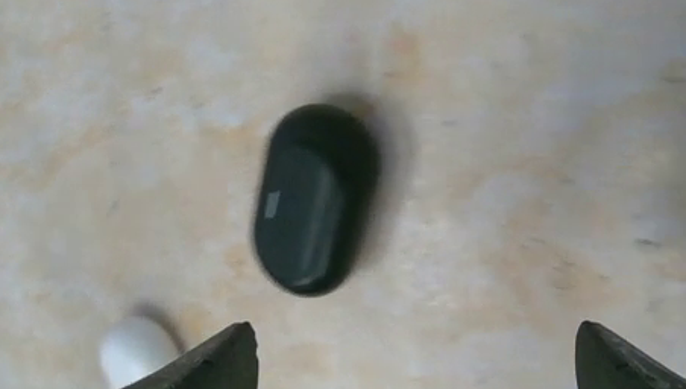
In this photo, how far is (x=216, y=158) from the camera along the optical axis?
259mm

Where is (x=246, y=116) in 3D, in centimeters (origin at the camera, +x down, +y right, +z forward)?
(-2.7, -3.3, 24.4)

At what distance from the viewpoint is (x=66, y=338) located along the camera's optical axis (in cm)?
36.7

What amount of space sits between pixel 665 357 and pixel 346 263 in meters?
0.102

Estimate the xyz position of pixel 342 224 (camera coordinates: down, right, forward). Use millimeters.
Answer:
(9, 0, 206)

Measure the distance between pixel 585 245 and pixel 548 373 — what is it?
0.046 meters

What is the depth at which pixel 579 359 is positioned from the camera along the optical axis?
0.137m

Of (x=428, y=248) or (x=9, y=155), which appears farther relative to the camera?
(x=9, y=155)

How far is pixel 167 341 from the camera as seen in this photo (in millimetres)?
301

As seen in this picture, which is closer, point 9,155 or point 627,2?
point 627,2

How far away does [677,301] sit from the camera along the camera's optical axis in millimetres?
169

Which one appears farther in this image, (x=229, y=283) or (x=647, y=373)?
(x=229, y=283)

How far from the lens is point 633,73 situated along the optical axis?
0.161 metres

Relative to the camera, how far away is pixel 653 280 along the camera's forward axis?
0.561 ft

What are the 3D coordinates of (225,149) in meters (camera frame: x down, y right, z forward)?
(-0.016, -0.043, 0.256)

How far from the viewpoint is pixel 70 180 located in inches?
12.62

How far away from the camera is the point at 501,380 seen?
0.688ft

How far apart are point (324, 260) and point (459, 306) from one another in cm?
4.7

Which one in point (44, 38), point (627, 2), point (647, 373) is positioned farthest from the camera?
point (44, 38)

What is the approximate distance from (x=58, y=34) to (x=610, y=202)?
235mm

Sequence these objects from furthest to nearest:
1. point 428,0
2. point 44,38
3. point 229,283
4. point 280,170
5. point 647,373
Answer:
point 44,38 > point 229,283 > point 280,170 > point 428,0 > point 647,373

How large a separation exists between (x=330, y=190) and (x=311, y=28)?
0.178 feet

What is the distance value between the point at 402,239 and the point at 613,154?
7.6 cm
